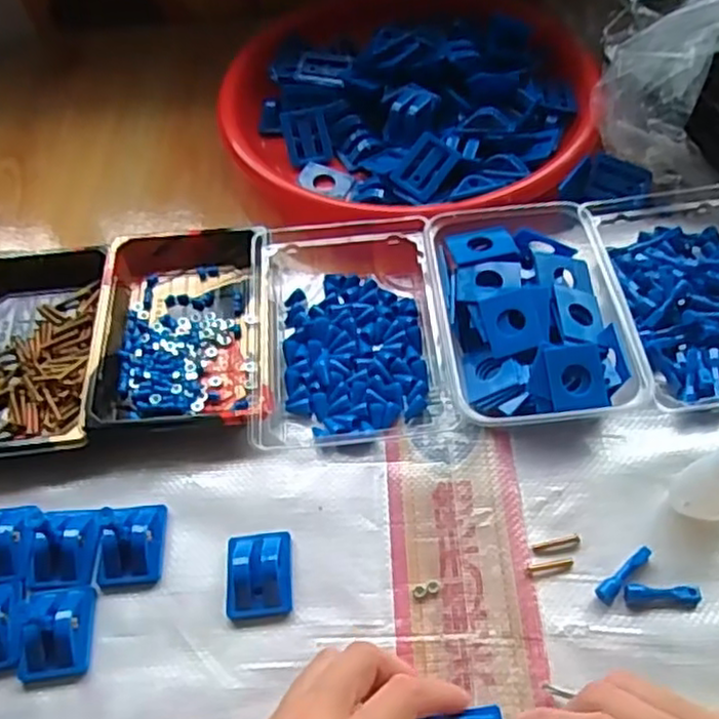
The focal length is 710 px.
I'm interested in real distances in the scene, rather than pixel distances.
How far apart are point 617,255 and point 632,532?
8.00 inches

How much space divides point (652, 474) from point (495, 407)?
0.10 metres

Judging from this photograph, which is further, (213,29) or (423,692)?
(213,29)

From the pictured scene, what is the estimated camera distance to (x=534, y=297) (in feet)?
1.43

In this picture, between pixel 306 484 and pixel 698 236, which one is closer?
pixel 306 484

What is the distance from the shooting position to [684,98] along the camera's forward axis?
0.50 meters

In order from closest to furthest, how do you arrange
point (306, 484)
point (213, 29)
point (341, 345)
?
point (306, 484)
point (341, 345)
point (213, 29)

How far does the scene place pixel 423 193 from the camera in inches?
20.64

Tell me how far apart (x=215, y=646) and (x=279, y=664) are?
0.04m

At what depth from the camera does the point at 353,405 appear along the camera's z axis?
43.7 centimetres

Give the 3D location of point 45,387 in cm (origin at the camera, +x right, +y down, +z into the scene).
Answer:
(-19.8, 1.8, 46.1)

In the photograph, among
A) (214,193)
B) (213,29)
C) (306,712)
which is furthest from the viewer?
(213,29)

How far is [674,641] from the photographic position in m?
0.34

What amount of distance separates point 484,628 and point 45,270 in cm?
39.0

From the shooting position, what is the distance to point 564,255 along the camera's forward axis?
471 mm

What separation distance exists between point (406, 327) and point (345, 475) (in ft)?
0.36

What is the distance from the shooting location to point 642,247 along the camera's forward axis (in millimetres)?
486

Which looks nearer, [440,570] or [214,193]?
[440,570]

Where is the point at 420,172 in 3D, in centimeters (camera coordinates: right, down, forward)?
(4.5, -13.7, 52.8)

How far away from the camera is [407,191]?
0.52m

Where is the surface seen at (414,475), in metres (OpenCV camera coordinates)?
(0.032, 0.067, 0.411)

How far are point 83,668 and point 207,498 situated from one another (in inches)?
4.12

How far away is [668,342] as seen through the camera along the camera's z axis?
0.45m
